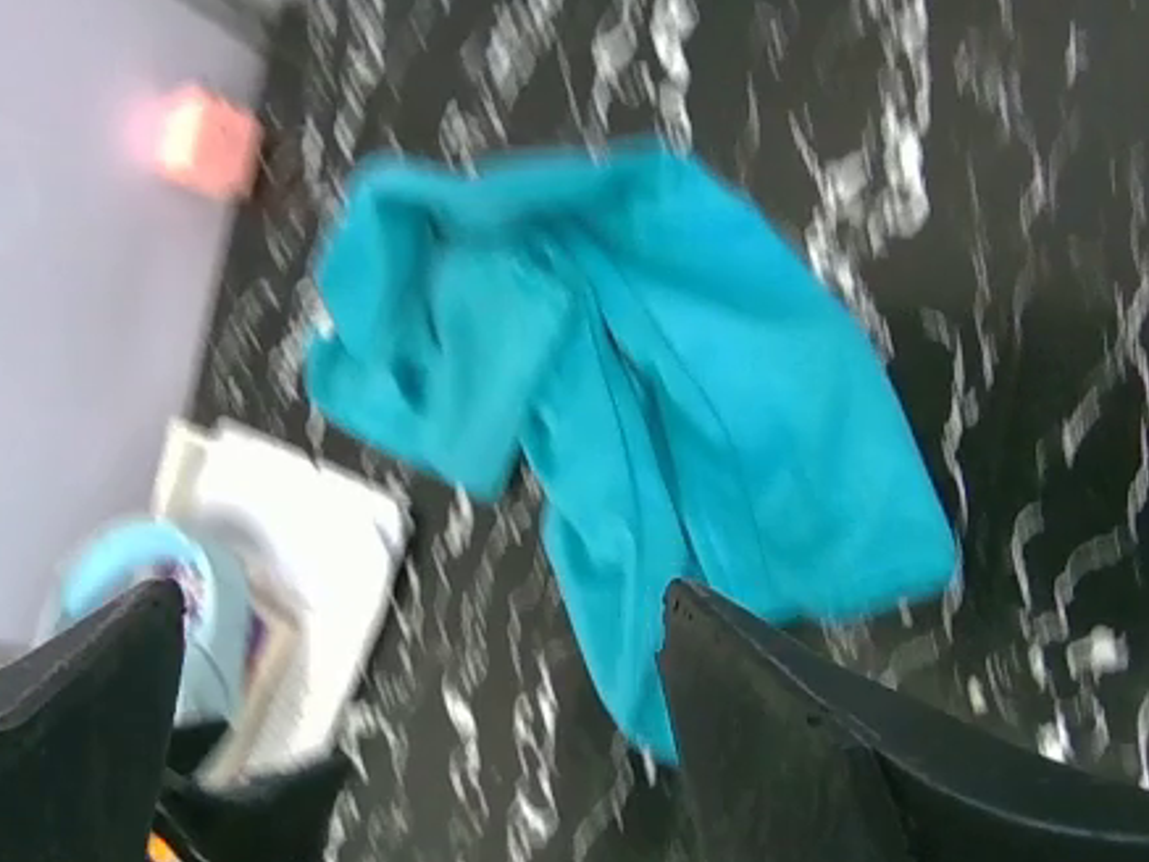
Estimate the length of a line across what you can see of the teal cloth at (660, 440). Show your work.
Real size: about 34.9 cm
Edge pixels: (397, 161), (828, 618)
Size in pixels = sqrt((828 - 397)^2 + (618 - 161)^2) = 628 px
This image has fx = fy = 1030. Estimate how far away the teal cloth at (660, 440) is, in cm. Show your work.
Depth = focal length * real size / size in pixels = 1030 * 34.9 / 628 = 57.2 cm
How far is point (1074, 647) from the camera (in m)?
0.454
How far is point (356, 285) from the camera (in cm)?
65.2
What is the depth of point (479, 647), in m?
0.639
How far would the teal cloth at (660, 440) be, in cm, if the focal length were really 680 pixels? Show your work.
Depth = focal length * real size / size in pixels = 680 * 34.9 / 628 = 37.8 cm
